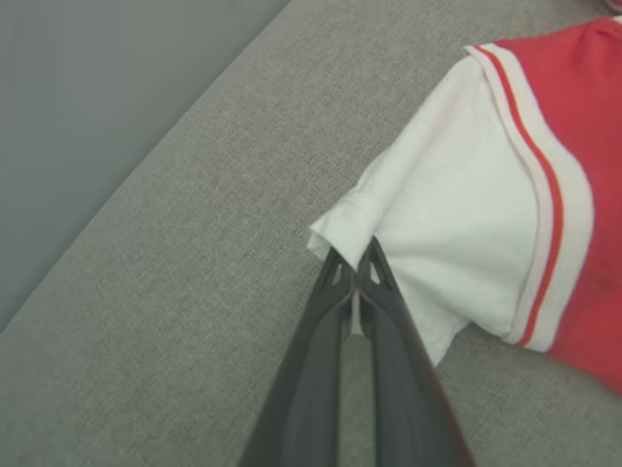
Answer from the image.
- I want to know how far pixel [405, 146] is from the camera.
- The depth is 4.5 in.
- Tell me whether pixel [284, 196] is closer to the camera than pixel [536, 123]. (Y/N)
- N.
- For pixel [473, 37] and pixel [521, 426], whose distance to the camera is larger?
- Probably pixel [473, 37].
